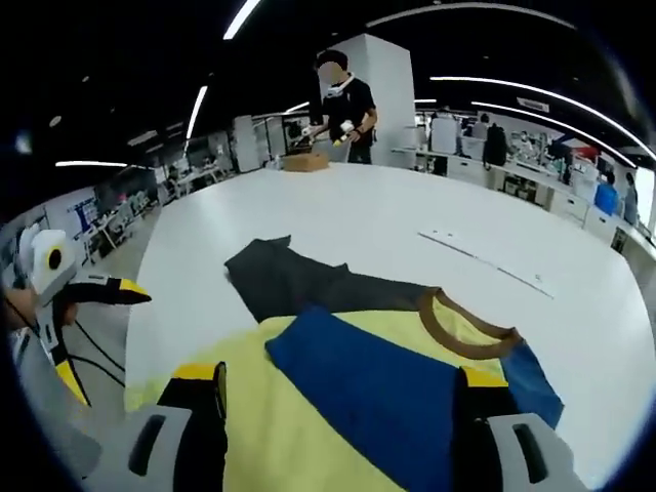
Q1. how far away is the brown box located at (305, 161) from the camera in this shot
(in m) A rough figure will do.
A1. Approximately 1.08 metres.

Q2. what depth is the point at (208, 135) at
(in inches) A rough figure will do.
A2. Approximately 158 inches.

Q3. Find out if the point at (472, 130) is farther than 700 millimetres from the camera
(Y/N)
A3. Y.

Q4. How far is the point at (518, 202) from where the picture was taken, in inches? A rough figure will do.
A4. Approximately 22 inches.

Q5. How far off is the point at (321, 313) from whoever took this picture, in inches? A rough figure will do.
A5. Approximately 9 inches.

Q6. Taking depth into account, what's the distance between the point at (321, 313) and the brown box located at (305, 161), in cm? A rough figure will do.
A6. Approximately 105 centimetres.

